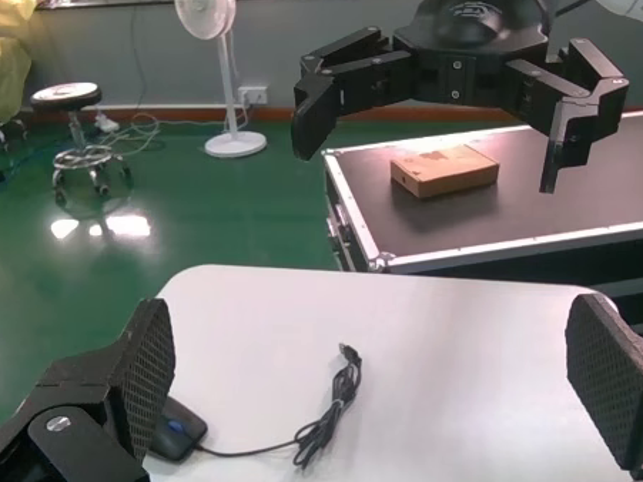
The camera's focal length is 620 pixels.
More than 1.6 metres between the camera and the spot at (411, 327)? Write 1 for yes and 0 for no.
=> 0
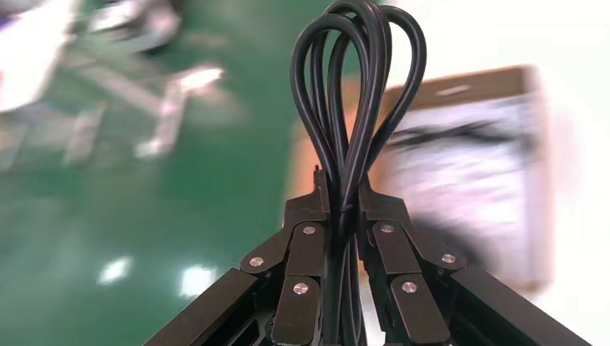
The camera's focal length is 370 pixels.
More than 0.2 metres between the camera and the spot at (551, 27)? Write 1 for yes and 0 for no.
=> 1
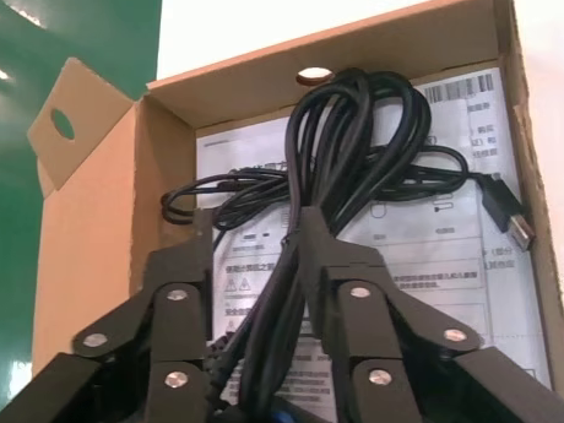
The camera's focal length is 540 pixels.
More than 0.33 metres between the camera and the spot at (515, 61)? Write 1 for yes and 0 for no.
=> 0
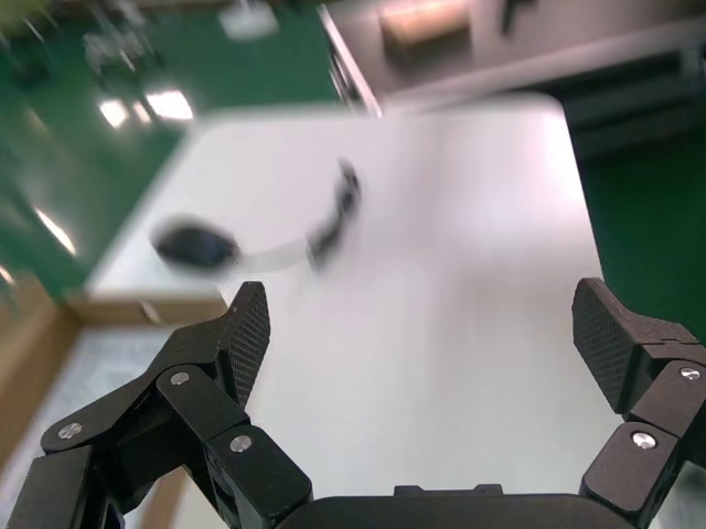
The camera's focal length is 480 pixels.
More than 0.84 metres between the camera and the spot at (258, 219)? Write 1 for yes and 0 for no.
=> 0
